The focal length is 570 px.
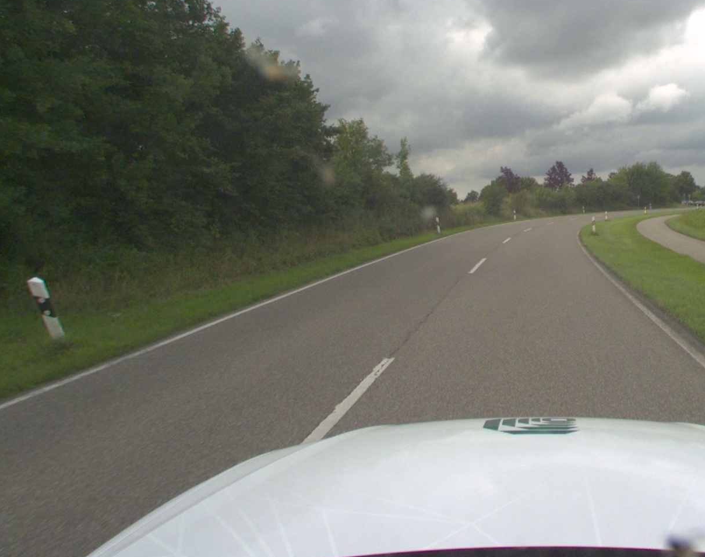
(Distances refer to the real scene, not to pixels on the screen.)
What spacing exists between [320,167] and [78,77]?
1430 centimetres

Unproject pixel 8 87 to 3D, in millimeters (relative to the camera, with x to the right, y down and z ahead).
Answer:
(-6274, -3736, 12907)

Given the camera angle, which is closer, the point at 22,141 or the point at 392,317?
the point at 392,317

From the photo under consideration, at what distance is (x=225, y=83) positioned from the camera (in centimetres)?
1505

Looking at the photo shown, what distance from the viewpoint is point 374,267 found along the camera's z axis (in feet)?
52.9

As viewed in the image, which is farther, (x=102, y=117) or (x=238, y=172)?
(x=238, y=172)

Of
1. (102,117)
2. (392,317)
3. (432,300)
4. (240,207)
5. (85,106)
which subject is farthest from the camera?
(240,207)

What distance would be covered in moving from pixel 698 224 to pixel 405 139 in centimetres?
2064

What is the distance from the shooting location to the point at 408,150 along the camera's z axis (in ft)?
129

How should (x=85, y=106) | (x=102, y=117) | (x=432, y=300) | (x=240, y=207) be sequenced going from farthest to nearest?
(x=240, y=207) > (x=102, y=117) > (x=85, y=106) > (x=432, y=300)

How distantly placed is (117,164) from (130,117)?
1.13 m

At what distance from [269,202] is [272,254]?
10.1ft

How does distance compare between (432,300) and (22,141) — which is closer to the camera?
(432,300)

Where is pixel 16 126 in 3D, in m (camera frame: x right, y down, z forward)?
(-5.45, -2.67, 11.52)

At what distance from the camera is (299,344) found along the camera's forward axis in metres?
7.37

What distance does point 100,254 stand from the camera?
1550 centimetres

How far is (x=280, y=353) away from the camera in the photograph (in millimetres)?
6981

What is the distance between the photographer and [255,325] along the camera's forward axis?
351 inches

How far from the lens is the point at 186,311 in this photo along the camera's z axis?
10464 millimetres

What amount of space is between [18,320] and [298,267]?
7519mm

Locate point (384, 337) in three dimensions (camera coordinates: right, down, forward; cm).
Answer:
(46, 70, 730)

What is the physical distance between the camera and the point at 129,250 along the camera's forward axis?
50.8 feet

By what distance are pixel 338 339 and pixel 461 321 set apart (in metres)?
1.76
